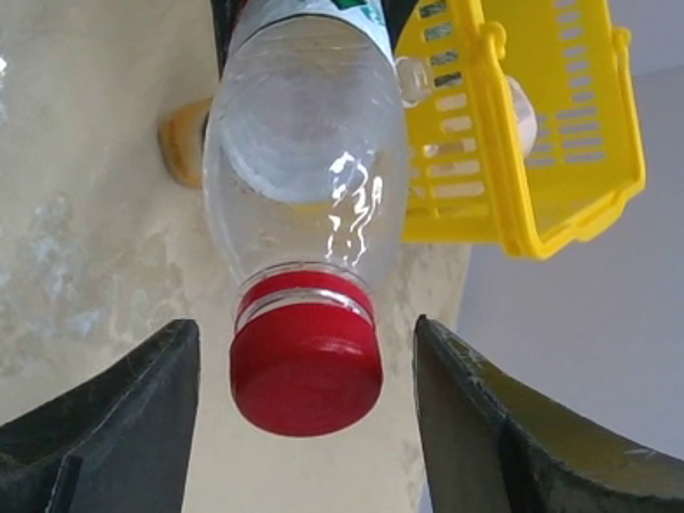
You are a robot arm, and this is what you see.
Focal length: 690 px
Identify the smaller object in real life: the red cap at (306, 360) or the bottle at (306, 159). -> the red cap
For reaching the bottle at (306, 159), does the red cap at (306, 360) go up or down in the picture? -> up
